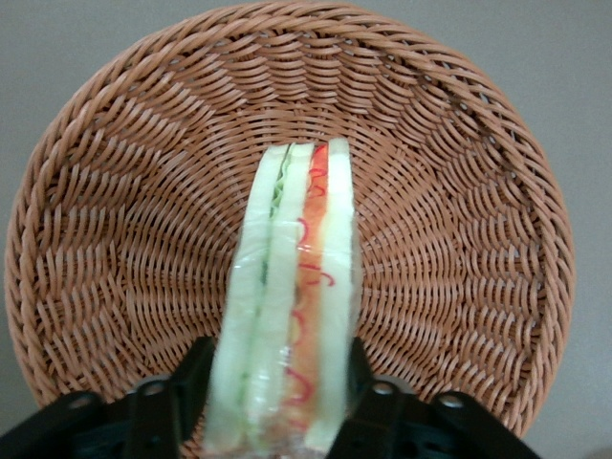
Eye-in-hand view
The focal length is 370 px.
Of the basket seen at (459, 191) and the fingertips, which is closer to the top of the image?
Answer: The basket seen at (459, 191).
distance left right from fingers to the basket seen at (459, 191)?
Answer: Right 102 mm.
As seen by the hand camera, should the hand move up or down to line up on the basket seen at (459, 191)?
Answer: Up.
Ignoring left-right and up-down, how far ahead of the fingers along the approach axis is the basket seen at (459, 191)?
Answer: 68 mm.
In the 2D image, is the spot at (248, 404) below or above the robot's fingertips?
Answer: Below.
